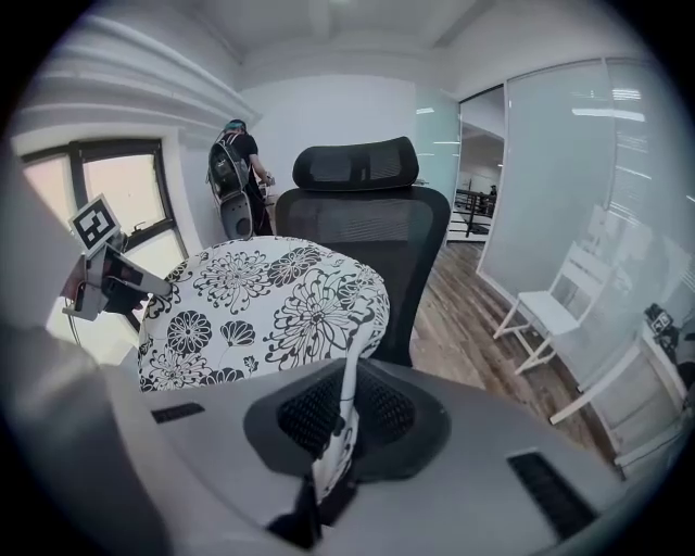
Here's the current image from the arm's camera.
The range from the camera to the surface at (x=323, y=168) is 425 mm.
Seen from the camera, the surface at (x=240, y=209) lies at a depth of 1127 mm.
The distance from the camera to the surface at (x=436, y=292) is 1501 mm.
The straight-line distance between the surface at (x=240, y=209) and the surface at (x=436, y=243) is 1410 mm.
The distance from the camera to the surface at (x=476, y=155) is 1856 mm.
